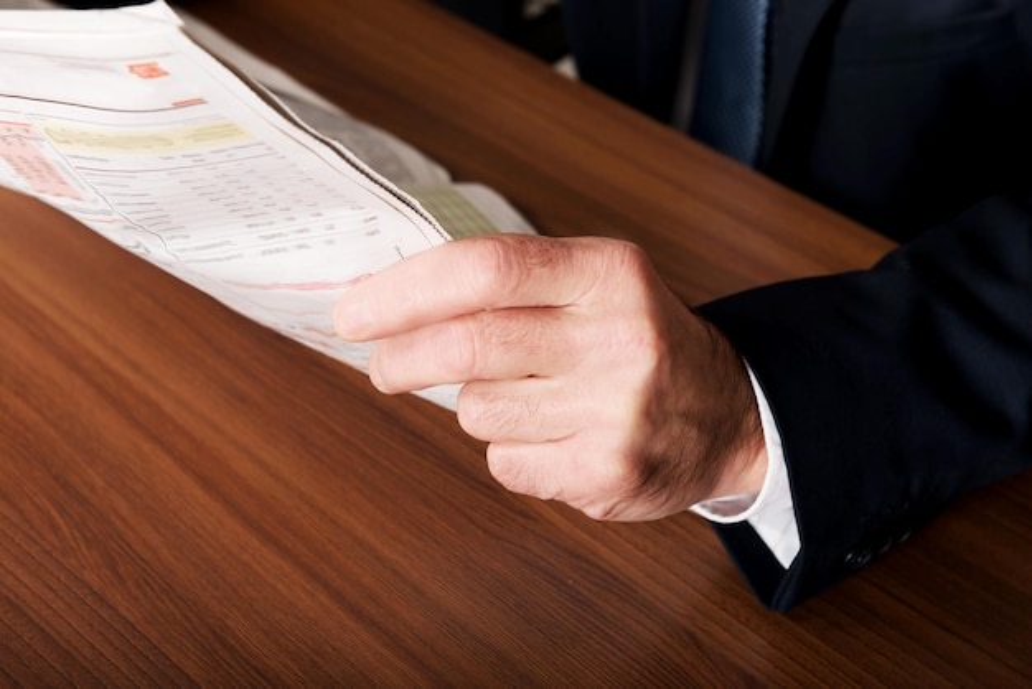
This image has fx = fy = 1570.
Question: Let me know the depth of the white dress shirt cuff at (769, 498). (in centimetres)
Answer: About 51.8 centimetres.

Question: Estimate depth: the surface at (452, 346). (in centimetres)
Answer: The depth is 46.1 centimetres.

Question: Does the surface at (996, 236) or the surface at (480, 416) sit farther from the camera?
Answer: The surface at (996, 236), I'd say.

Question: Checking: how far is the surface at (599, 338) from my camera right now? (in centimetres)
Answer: Around 46.4 centimetres.

